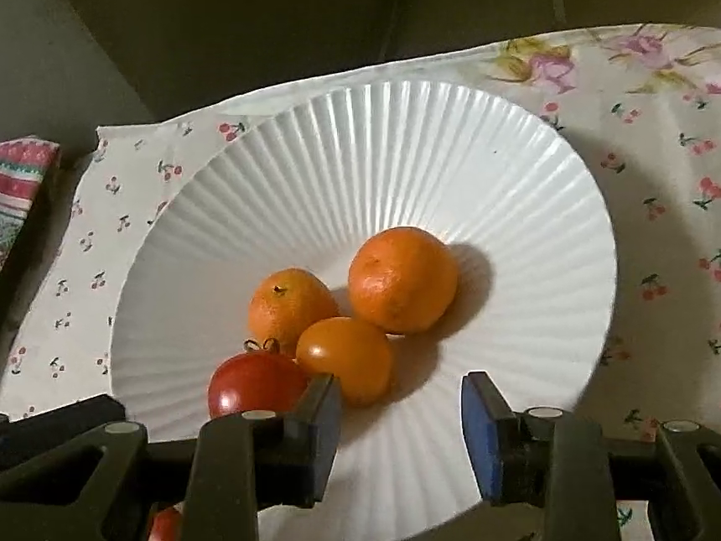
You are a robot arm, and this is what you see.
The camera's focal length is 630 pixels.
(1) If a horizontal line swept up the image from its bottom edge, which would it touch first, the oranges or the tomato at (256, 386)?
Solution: The tomato
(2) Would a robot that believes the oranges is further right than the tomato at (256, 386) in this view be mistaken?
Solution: No
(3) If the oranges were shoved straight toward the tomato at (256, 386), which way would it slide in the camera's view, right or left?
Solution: Left
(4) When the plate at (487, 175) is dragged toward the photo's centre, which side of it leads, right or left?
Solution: Left
